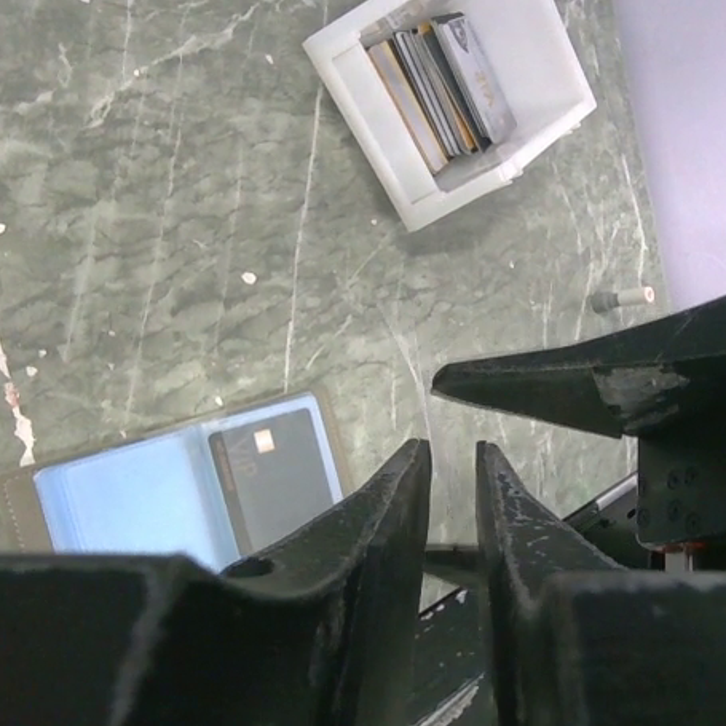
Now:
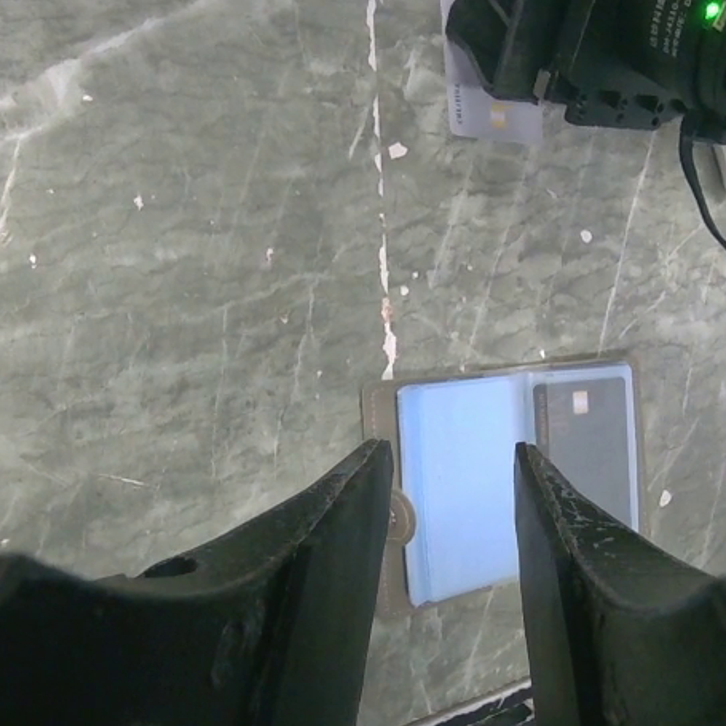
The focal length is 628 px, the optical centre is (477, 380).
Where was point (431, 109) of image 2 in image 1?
[28, 180]
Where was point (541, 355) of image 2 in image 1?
[218, 402]
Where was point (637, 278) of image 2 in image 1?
[316, 308]
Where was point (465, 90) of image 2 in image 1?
[67, 154]
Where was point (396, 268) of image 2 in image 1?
[16, 350]
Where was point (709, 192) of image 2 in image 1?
[383, 212]
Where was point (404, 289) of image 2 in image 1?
[31, 369]
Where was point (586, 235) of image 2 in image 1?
[248, 277]
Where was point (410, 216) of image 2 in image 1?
[24, 293]
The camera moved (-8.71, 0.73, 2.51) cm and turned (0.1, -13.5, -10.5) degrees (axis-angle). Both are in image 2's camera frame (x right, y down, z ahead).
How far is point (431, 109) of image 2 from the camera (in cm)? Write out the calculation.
Same point in image 1: (28, 180)
Lens distortion: small
Corrected for the turn = (28, 180) rotated by (-0.1, 13.5, 10.5) degrees = (259, 148)
Disparity in x = 259 − 431 = -172 px
Pixels from centre = 259 − 477 = -218 px
Depth = (focal length × move right − pixels from centre × move ahead) / disparity = (628 × (-8.71) − (-218) × 2.51) / (-172) = (-5469.88 − (-547.18)) / (-172) = -4922.7 / (-172) = 28.6 cm
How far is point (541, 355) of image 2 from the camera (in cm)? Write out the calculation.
Same point in image 1: (218, 402)
Lens distortion: small
Corrected for the turn = (218, 402) rotated by (-0.1, 13.5, 10.5) degrees = (378, 370)
Disparity in x = 378 − 541 = -163 px
Pixels from centre = 378 − 477 = -99 px
Depth = (focal length × move right − pixels from centre × move ahead) / disparity = (628 × (-8.71) − (-99) × 2.51) / (-163) = (-5469.88 − (-248.49)) / (-163) = -5221.39 / (-163) = 32.0 cm
